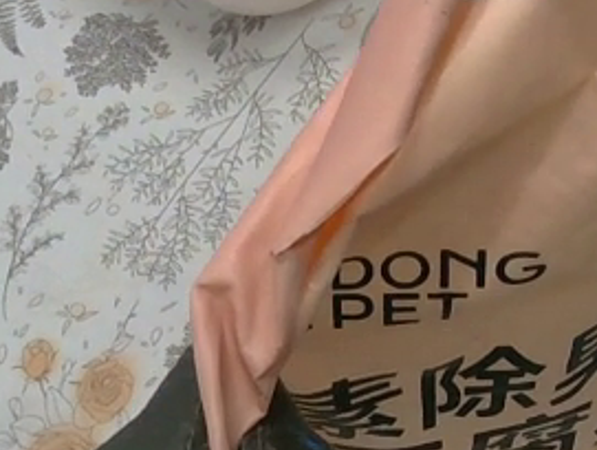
Of the point at 432,206 and the point at 485,426, which lies nearer to the camera?
Answer: point at 432,206
At what distance from the camera does the point at 364,5 appear? I need it in inches.
Answer: 18.3
Find the depth of the point at 576,340. I need it in inches.
Answer: 6.2
Can you tell how much farther the camera is from the point at 170,14 than from the point at 494,177? I need it in inches.
Answer: 14.3
please estimate depth for the point at 274,43
I need it in inches.
Answer: 18.3
what is distance between the point at 170,14 and the point at 274,43
I need it in inches.
Answer: 2.6
